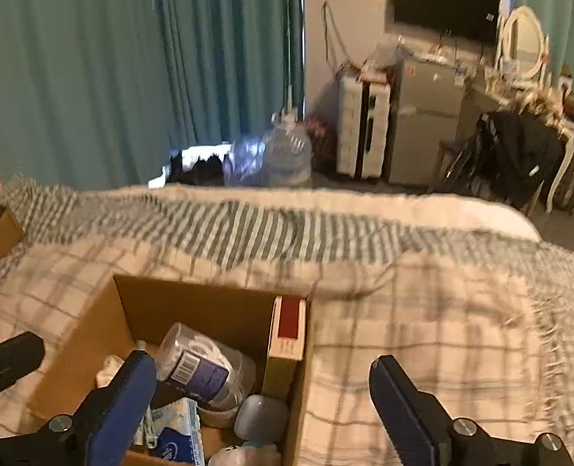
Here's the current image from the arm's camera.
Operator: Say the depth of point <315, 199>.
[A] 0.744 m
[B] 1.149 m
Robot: A
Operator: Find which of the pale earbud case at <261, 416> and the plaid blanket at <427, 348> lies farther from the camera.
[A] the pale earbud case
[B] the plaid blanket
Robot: B
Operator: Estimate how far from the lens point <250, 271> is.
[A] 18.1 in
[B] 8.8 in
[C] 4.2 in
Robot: A
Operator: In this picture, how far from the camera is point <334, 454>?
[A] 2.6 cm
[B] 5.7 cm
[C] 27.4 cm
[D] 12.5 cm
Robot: C
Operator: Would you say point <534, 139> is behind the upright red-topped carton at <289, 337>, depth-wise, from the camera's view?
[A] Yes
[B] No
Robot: A
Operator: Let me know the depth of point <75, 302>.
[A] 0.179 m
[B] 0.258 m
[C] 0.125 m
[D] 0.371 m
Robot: D
